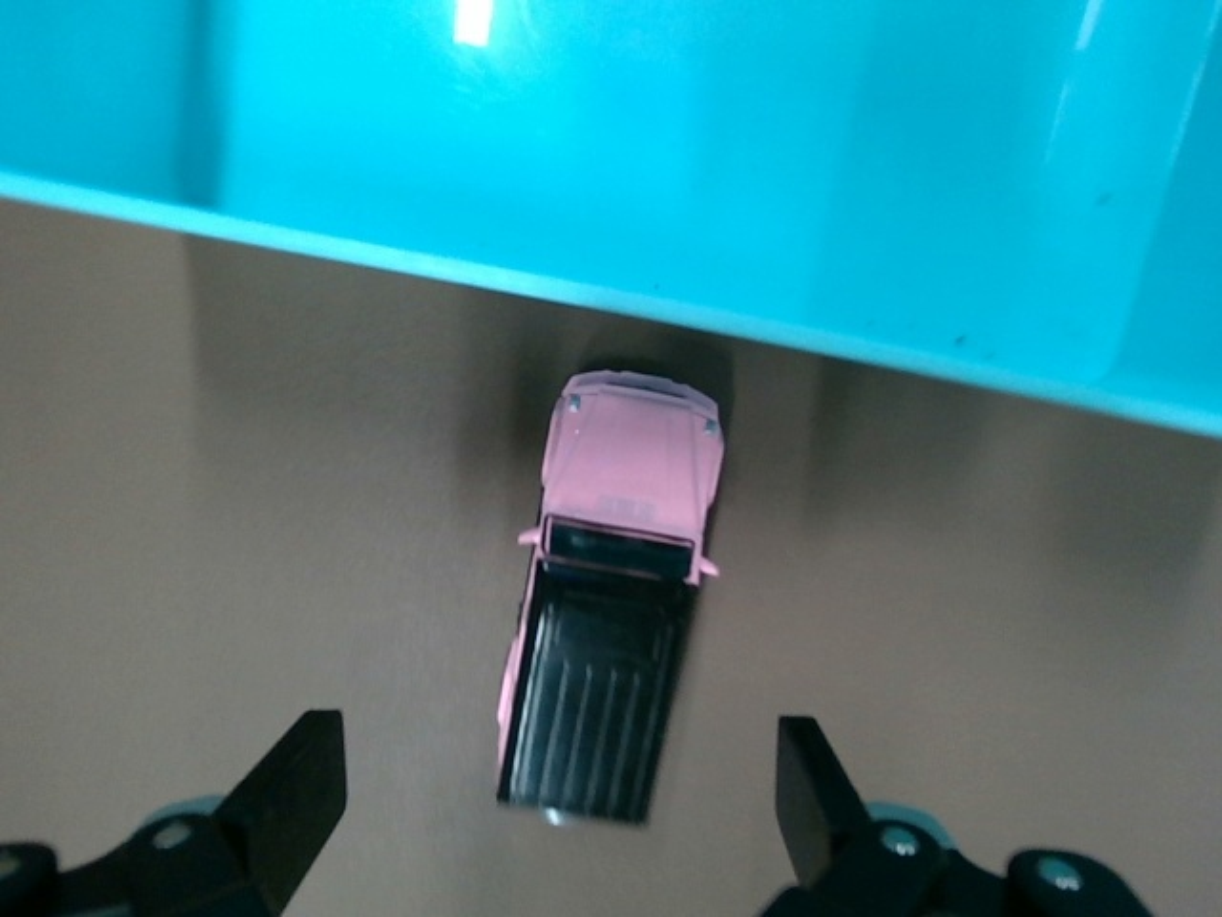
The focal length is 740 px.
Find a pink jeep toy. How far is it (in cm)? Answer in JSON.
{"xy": [634, 440], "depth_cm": 20.7}
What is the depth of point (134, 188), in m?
0.205
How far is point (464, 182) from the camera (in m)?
0.216
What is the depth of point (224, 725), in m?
0.236
